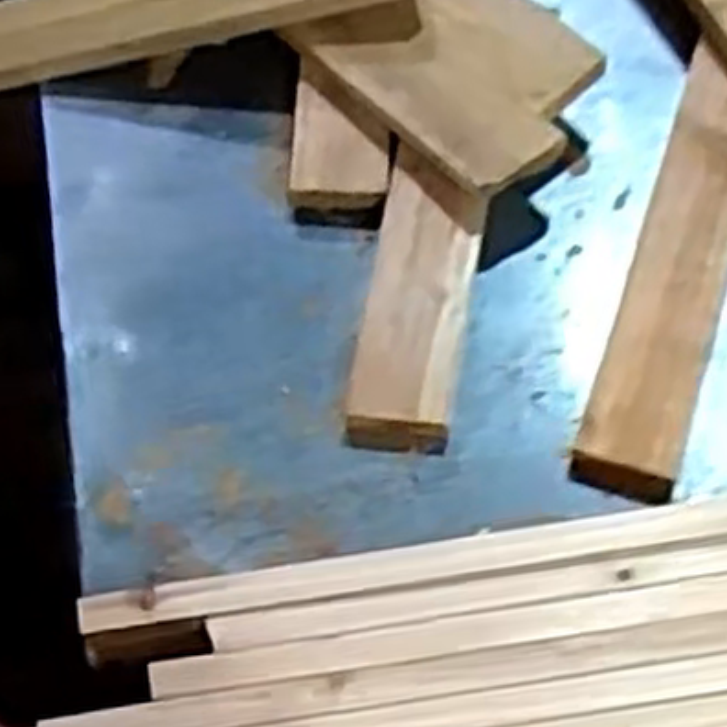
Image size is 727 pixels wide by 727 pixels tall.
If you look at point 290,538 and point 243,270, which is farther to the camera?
point 243,270

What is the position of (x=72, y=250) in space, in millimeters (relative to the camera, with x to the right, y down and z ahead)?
(-175, -68, 816)

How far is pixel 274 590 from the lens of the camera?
648 mm

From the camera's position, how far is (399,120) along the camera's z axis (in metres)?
0.80

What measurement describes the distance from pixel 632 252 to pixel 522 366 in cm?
10.9

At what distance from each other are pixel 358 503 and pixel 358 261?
6.30 inches

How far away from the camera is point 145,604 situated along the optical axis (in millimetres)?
645

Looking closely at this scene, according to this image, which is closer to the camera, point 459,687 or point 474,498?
point 459,687

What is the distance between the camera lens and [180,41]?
2.785ft

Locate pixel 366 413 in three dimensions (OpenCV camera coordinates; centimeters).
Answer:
(0.2, 2.8, 73.6)

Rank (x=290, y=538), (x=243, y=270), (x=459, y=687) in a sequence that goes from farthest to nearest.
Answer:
(x=243, y=270)
(x=290, y=538)
(x=459, y=687)

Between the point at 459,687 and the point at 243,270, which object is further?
the point at 243,270

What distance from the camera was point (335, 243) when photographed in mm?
812

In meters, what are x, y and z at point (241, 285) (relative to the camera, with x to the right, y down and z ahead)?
(-0.072, -0.046, 0.795)

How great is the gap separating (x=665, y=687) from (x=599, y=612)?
0.153 feet

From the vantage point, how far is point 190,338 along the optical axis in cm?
78.2

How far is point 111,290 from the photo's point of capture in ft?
2.61

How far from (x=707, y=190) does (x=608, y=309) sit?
3.75 inches

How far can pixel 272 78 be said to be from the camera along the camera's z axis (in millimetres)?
856

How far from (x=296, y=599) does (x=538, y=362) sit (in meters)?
0.21

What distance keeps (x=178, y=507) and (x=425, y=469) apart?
136 millimetres

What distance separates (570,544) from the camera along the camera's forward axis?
0.65 m

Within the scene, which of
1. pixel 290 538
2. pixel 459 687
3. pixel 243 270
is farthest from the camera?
pixel 243 270
